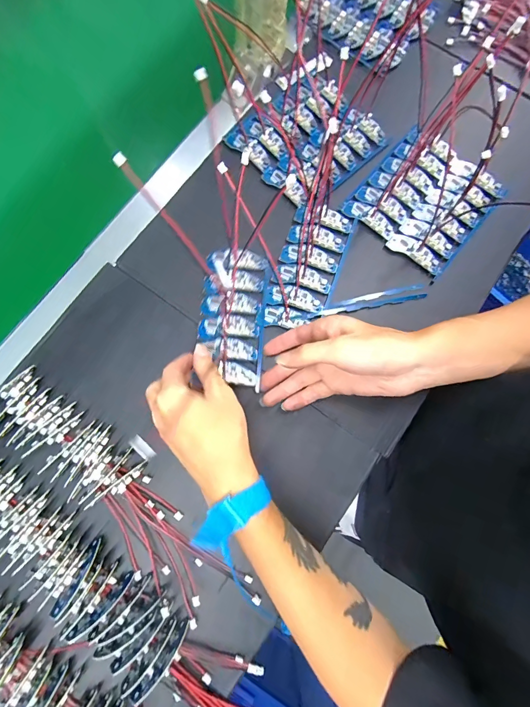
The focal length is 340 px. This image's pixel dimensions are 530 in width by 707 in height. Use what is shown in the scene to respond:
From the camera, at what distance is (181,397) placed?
28.1cm

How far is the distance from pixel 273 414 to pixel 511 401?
0.220 meters

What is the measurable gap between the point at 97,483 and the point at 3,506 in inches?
3.74

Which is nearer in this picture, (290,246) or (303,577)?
(303,577)

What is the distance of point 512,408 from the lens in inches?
12.12

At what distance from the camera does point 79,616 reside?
0.299m

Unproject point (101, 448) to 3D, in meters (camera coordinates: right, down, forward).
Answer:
(-0.162, 0.095, 0.342)

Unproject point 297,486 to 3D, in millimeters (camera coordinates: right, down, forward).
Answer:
(34, 137, 354)

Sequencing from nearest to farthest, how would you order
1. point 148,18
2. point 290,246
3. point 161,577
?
point 161,577 < point 290,246 < point 148,18

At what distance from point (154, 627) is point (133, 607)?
0.086 feet

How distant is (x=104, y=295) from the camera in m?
0.389

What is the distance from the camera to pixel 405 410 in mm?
343

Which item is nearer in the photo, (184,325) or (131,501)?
(131,501)

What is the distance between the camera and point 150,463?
35.5cm

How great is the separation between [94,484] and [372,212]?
0.413 meters

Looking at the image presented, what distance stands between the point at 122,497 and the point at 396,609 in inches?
15.55

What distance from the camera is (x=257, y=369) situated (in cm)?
36.0

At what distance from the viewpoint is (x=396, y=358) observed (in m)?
0.283

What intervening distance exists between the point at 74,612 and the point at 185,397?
215 millimetres

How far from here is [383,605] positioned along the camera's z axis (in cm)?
46.7

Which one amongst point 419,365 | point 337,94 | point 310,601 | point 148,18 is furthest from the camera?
point 148,18

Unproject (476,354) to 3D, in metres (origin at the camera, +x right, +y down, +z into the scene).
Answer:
(0.181, 0.001, 0.294)

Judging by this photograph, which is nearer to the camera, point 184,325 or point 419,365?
point 419,365
